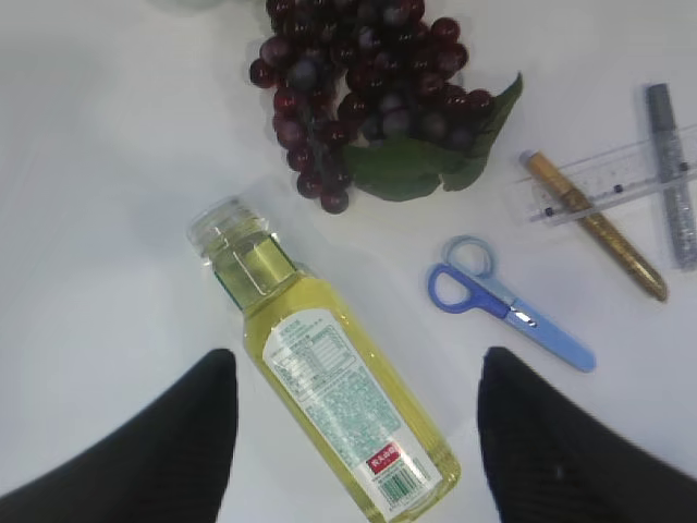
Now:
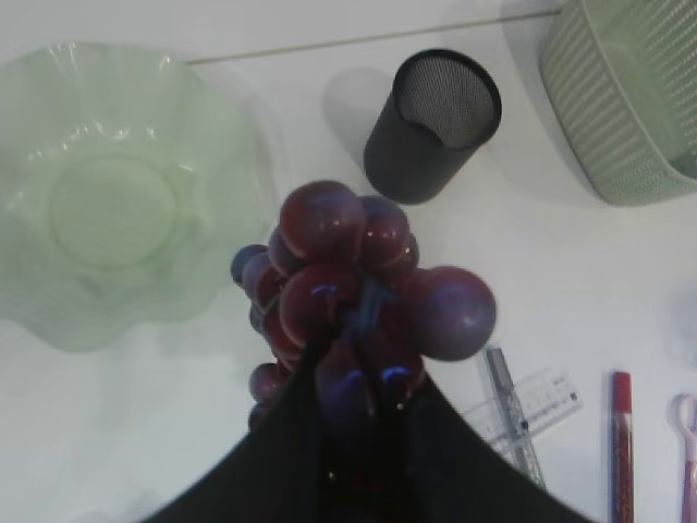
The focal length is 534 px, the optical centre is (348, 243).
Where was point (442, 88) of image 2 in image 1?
out of view
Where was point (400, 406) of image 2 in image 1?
on the gripper
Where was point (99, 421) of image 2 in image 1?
[224, 102]
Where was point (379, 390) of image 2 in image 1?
on the gripper
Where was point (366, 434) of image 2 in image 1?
moved
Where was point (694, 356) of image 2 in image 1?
out of view
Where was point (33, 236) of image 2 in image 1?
out of view
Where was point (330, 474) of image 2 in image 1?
on the gripper
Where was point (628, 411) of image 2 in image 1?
out of view
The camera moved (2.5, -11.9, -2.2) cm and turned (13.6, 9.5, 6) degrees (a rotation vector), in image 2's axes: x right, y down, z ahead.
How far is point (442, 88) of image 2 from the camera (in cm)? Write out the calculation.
Match in image 1: out of view, so can't triangulate
Depth by eye: about 43.0 cm
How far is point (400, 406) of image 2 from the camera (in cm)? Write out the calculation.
Match in image 1: it moves with the camera, so can't triangulate
Depth by eye: about 9.2 cm
